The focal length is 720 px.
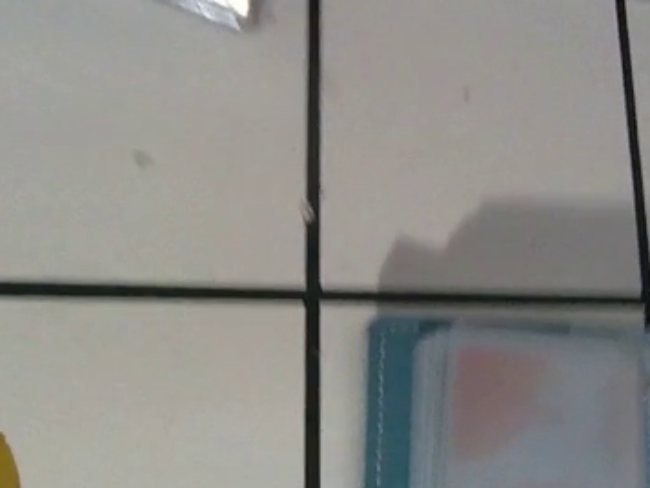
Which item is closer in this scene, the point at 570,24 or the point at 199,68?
the point at 199,68

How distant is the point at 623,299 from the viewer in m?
0.202

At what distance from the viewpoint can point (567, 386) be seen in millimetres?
181

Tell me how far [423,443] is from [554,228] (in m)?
0.072

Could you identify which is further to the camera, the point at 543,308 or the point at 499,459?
the point at 543,308

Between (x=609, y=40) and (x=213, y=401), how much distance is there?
0.157 m

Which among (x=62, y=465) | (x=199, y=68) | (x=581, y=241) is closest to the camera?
(x=62, y=465)

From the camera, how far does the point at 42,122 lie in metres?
0.167

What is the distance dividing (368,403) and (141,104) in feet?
0.295

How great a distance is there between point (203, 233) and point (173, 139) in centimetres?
2.4

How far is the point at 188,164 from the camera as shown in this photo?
0.174m

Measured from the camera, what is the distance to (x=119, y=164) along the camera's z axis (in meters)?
0.170

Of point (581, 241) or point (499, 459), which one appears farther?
point (581, 241)

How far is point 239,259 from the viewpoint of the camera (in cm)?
17.4

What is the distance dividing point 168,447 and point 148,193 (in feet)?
0.189

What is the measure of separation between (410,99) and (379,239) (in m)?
0.040

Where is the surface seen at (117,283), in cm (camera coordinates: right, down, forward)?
(-4.7, 0.9, 16.6)

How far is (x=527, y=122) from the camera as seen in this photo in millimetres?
202

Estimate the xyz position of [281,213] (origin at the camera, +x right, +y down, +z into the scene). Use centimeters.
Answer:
(-1.1, -0.8, 17.9)

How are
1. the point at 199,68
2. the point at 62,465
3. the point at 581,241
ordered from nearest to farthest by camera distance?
the point at 62,465 → the point at 199,68 → the point at 581,241

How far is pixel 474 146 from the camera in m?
0.196

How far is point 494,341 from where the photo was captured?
0.177 metres

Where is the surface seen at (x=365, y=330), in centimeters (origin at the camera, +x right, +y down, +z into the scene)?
(1.0, 2.1, 18.0)
